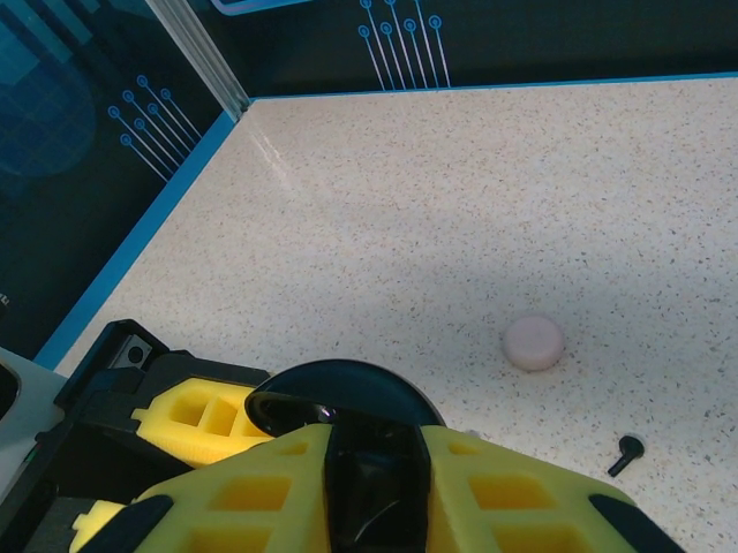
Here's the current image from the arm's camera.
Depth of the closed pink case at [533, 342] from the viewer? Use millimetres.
That's 384 millimetres.
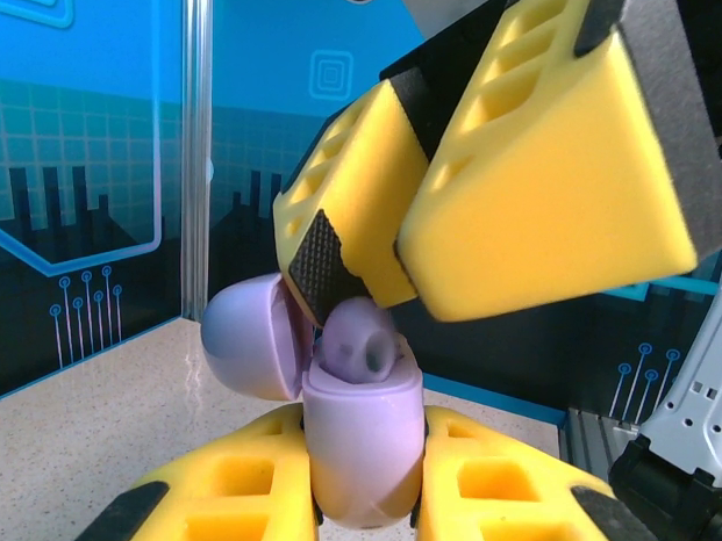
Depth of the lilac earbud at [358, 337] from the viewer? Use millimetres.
That's 71 millimetres.
